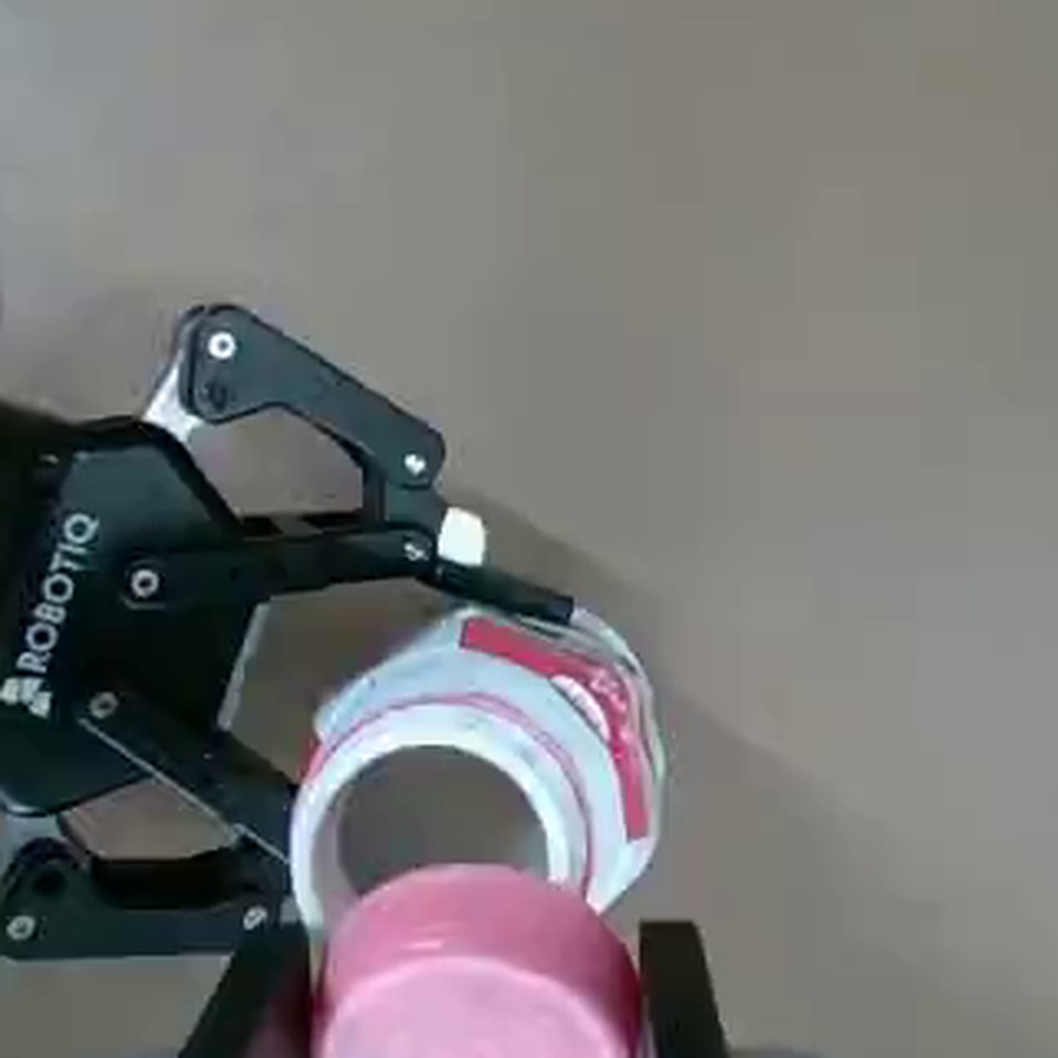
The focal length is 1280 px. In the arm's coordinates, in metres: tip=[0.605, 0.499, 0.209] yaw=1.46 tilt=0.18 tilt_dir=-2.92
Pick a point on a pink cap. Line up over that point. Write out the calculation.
Pink cap: at (476, 990)
Spot straight below the gripper: (481, 973)
Gap right in the picture ~ 0.002 m
Gap up in the picture ~ 0.004 m
Picture right, in the arm's axes = (cos(yaw), sin(yaw)) = (cos(1.46), sin(1.46)) = (0.111, 0.994)
Picture up, in the arm's axes = (-sin(yaw), cos(yaw)) = (-0.994, 0.111)
Move = gap right * picture right + gap up * picture up = 0.002 * (0.111, 0.994) + 0.004 * (-0.994, 0.111) = (-0.004, 0.002) m
Goal = tip + move = (0.605, 0.499) + (-0.004, 0.002) = (0.601, 0.501) m
Length of the move = sqrt((-0.004)**2 + 0.002**2) = 0.004 m
Already lined up (within 0.02 m)? 0.004 < 0.02, so yes
